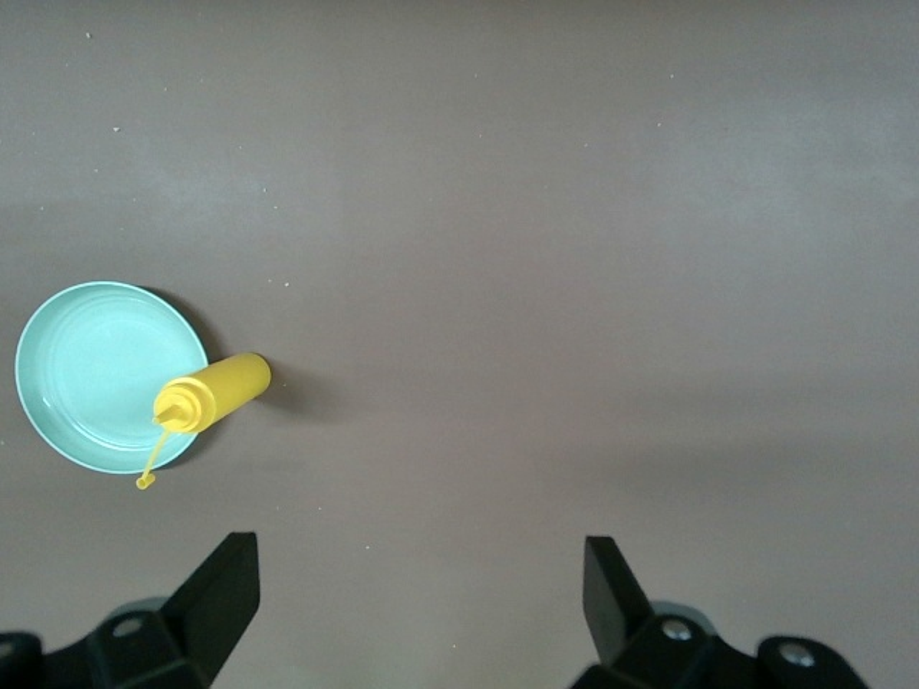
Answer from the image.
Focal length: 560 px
Input: Is the bottle on the left or right of the gripper as seen in the photo?
(a) right
(b) left
Output: (b)
Input: By how much should the gripper move forward to bring its tips level with the bottle?
(a) 272 millimeters
(b) 405 millimeters
Output: (a)
